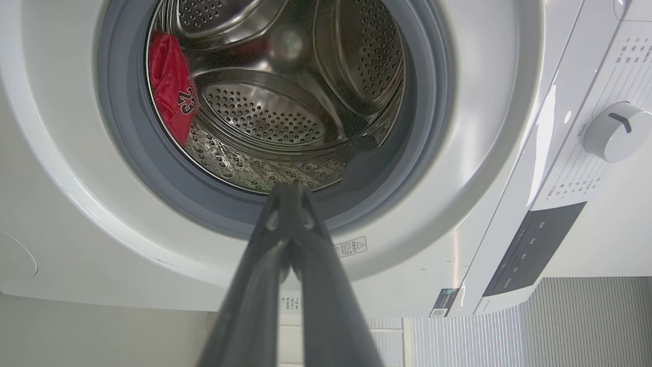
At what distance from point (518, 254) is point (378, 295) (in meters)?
0.185

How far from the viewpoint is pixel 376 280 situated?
0.413 m

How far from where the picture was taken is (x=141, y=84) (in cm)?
33.1

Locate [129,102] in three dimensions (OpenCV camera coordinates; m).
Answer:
(-0.200, -0.083, 0.289)

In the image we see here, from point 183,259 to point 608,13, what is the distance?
1.668 feet

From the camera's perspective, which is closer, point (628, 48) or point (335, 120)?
point (628, 48)

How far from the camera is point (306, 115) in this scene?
701 millimetres

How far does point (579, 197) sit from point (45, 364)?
92.9 centimetres

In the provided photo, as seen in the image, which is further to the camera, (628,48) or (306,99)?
(306,99)

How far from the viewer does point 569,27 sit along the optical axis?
0.255 meters

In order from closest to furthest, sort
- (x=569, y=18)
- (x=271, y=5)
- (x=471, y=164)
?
(x=569, y=18), (x=471, y=164), (x=271, y=5)

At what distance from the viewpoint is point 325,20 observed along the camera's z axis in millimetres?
587

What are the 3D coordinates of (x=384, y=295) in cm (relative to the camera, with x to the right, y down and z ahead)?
(7.9, 15.4, 43.2)

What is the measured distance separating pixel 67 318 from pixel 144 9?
0.703 m

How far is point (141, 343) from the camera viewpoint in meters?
0.906

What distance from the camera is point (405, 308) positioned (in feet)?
1.476

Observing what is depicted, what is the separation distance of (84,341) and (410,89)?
865 mm

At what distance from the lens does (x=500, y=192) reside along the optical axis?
1.128 ft

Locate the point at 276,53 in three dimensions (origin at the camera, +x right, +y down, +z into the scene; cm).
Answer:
(-10.4, -27.2, 62.0)

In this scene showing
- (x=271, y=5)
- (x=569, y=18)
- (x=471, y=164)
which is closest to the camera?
(x=569, y=18)

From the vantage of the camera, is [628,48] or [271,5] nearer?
[628,48]

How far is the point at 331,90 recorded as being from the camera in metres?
0.665

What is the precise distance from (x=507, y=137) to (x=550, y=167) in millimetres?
68
